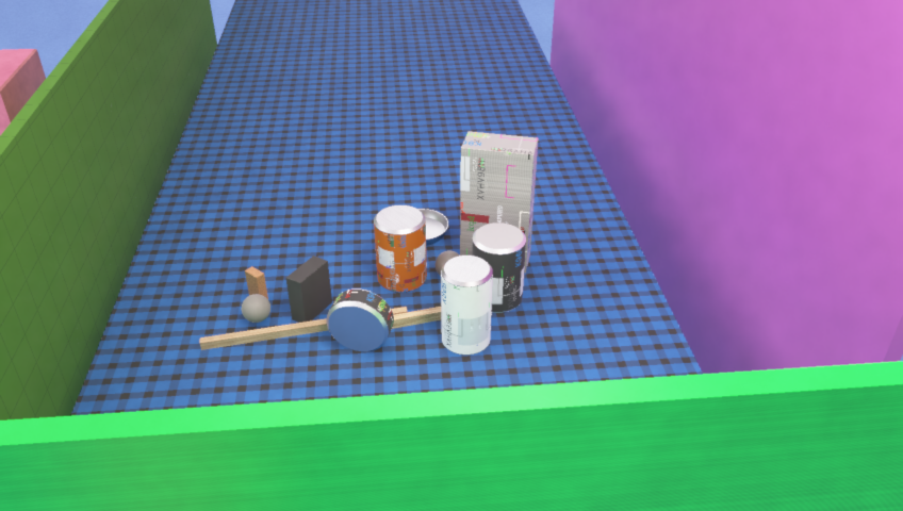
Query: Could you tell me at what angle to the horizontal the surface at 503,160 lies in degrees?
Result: 90 degrees
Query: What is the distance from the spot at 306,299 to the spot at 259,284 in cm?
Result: 8.5 centimetres
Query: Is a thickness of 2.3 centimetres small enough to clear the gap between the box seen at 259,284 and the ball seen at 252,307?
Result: no
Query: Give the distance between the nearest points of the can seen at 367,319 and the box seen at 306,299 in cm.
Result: 4.6 centimetres
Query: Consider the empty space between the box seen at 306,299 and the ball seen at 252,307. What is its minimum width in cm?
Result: 2.8 centimetres
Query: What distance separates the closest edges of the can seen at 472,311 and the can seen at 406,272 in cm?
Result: 9.8 centimetres
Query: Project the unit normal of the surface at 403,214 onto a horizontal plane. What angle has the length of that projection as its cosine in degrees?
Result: 90 degrees
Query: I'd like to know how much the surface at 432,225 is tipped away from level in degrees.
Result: 2 degrees
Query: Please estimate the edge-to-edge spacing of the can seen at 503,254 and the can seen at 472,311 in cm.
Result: 3.4 centimetres
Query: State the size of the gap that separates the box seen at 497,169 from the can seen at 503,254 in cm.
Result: 3.3 centimetres
